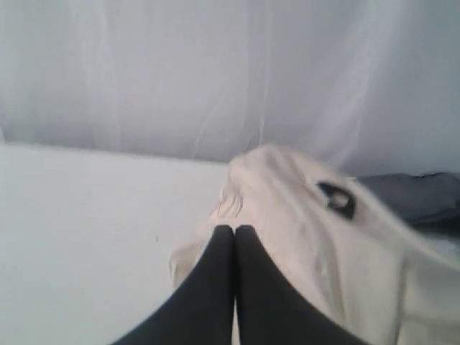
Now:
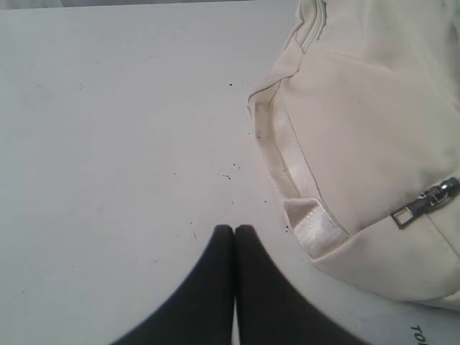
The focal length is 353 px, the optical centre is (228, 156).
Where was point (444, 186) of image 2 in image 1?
out of view
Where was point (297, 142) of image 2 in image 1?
hidden
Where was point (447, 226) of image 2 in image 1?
out of view
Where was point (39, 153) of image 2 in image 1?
out of view
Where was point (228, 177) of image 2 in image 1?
out of view
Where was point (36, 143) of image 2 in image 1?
out of view
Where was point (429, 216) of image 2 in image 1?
out of view
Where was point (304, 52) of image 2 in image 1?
hidden
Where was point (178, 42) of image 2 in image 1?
[116, 192]
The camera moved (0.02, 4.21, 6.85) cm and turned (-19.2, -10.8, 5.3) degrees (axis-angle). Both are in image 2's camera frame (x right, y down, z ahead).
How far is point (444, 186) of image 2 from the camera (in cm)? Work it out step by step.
Match in image 1: out of view, so can't triangulate
Depth by eye ≈ 20.3 cm
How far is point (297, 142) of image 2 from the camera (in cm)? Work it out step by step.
Match in image 1: hidden, so can't triangulate
Depth by eye ≈ 30.1 cm
